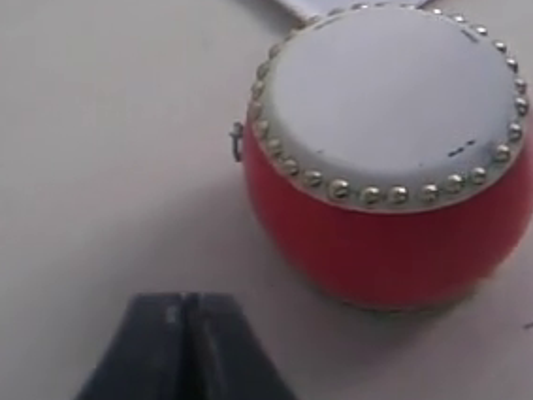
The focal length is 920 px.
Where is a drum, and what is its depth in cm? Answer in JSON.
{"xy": [398, 170], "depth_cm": 38.2}
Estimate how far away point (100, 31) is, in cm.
62.0
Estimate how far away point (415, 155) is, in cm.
38.5
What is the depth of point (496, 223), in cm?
39.8
